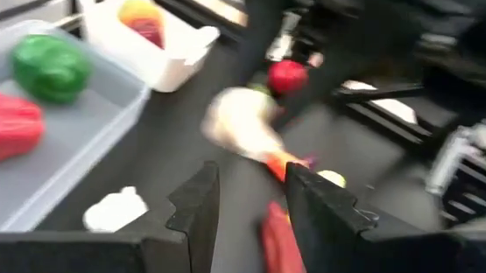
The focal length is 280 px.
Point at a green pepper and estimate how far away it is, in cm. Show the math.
Pixel: (51, 64)
Edges: (32, 95), (66, 42)
Size in the image = sqrt((66 - 32)**2 + (95 - 42)**2) = 63 px
Actual size ~ 7.9 cm
Distance = focal length * actual size / size in the image = 280 * 7.9 / 63 = 35.1 cm
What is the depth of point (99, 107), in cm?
40.6
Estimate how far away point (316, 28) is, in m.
0.156
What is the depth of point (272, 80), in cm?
56.4
